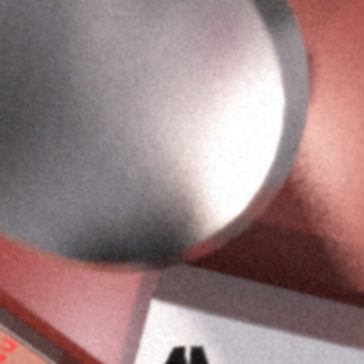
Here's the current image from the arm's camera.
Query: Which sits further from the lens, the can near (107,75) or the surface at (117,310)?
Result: the surface at (117,310)
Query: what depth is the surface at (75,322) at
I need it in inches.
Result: approx. 9.7 in
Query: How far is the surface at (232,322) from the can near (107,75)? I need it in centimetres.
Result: approx. 15.7 cm
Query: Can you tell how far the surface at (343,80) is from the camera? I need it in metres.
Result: approx. 0.191 m
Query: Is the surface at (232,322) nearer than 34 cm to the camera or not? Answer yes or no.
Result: yes
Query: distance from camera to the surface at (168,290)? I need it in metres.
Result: approx. 0.209 m
